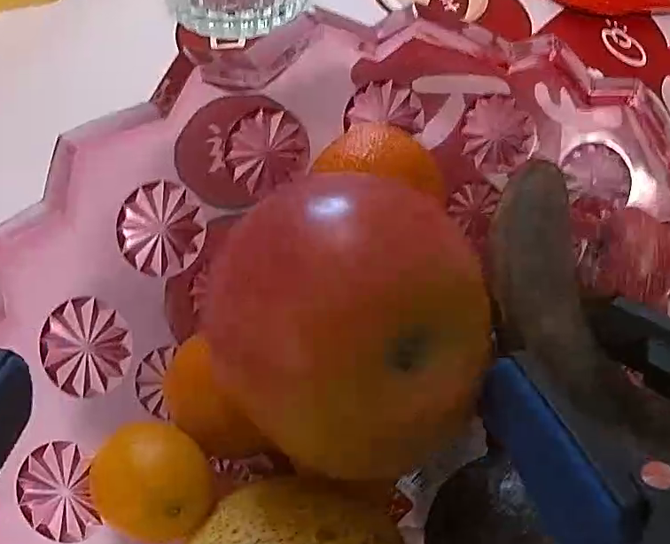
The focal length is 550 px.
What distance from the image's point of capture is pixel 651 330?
13.2 centimetres

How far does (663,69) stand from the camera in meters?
0.29

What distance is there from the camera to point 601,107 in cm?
17.9

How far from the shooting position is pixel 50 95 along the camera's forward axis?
22.4 cm

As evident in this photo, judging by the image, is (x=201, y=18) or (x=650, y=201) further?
(x=201, y=18)

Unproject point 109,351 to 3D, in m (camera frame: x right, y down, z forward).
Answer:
(-0.066, 0.025, 0.151)

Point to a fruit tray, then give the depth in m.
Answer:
(44, 221), 0.135 m

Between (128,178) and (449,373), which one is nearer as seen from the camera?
(449,373)

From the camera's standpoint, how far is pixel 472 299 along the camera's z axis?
0.12m

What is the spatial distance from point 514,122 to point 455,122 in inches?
0.89

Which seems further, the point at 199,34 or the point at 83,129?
the point at 199,34

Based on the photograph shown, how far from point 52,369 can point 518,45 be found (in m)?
0.19

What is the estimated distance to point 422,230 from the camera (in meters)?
0.11

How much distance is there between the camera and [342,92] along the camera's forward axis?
178 millimetres

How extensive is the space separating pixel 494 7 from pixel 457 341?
0.24 m

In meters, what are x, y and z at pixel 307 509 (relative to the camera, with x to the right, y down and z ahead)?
(-0.005, 0.056, 0.120)

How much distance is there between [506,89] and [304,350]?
0.433ft

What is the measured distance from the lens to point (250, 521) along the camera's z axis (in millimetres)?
117

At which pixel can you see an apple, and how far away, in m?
(346,319), 0.103 m
